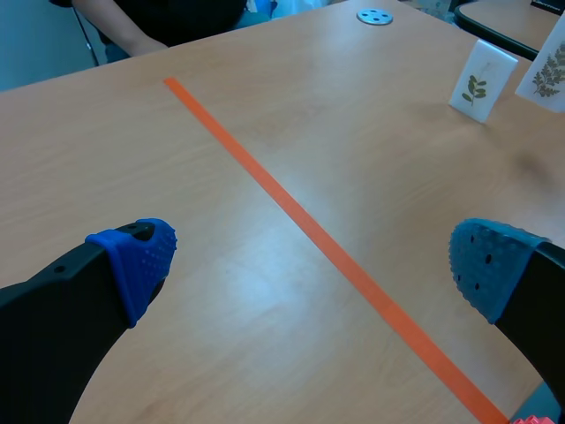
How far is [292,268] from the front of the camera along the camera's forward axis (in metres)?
0.338

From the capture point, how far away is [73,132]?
0.436m

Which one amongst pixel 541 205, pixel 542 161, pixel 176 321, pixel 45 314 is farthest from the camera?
pixel 542 161

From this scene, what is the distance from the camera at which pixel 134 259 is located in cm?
8.9

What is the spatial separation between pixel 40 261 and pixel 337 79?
45.1cm

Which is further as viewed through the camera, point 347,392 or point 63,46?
point 63,46

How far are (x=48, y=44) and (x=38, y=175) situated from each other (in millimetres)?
769

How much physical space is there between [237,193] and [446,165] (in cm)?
26.0

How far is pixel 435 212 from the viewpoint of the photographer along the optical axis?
0.386 metres

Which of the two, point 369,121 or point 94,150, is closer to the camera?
point 94,150

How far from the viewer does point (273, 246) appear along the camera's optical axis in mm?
351

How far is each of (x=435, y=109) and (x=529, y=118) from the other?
0.134m

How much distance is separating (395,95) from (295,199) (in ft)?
0.821

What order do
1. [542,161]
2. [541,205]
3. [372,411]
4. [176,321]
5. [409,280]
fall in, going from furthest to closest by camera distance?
1. [542,161]
2. [541,205]
3. [409,280]
4. [176,321]
5. [372,411]

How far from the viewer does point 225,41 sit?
22.82 inches

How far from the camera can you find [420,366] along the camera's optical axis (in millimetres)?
289

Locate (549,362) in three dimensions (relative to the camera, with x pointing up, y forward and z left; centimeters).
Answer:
(-3.4, 8.2, -6.3)

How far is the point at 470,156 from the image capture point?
44.0cm

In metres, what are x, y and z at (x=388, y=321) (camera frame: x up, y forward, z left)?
(-0.092, 0.311, -0.093)

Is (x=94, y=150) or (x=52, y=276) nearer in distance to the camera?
(x=52, y=276)

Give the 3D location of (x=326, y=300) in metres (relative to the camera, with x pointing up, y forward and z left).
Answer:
(-0.076, 0.319, -0.037)

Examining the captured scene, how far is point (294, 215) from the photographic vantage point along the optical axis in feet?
1.228

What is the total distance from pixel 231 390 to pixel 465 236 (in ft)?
0.768
